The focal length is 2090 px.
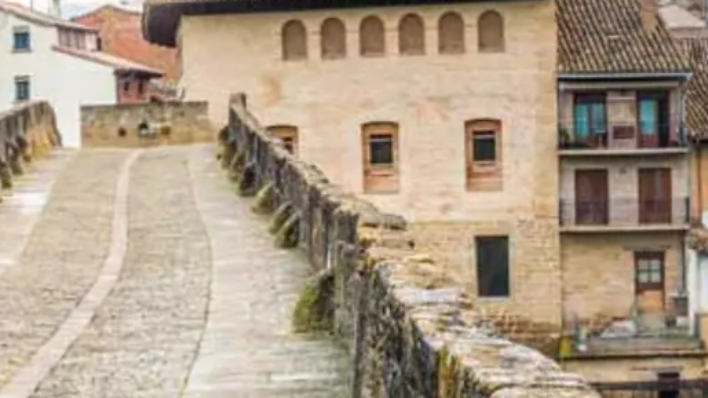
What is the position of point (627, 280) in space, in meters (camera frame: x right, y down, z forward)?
(8.17, 2.44, 63.21)

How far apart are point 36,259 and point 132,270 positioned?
5.64 ft

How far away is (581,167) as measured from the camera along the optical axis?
6192 centimetres

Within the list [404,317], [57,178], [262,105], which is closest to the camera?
[404,317]

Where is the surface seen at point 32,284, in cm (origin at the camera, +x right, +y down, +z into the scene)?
(-351, 93, 2266)

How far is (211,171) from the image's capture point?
137ft

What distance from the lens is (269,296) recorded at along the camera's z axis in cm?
2015

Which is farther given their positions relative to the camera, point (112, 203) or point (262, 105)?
point (262, 105)

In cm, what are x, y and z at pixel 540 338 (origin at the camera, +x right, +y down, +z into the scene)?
(543, 406, 6133)

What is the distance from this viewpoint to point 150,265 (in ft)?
81.6

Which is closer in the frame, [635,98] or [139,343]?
[139,343]

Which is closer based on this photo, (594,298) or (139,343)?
(139,343)

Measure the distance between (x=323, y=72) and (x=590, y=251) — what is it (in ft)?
33.0

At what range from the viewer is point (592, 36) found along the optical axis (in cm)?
6261

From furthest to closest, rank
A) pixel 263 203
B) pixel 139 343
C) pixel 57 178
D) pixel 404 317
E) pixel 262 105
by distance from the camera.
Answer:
pixel 262 105
pixel 57 178
pixel 263 203
pixel 139 343
pixel 404 317

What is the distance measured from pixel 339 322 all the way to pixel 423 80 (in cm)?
4306

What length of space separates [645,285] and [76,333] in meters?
46.4

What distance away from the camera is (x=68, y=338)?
18054 mm

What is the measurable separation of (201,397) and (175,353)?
253 centimetres

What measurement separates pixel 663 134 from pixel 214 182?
26513mm

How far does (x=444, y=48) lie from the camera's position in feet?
195

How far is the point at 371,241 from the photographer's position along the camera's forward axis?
1345cm

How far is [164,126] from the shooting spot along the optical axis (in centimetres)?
5388
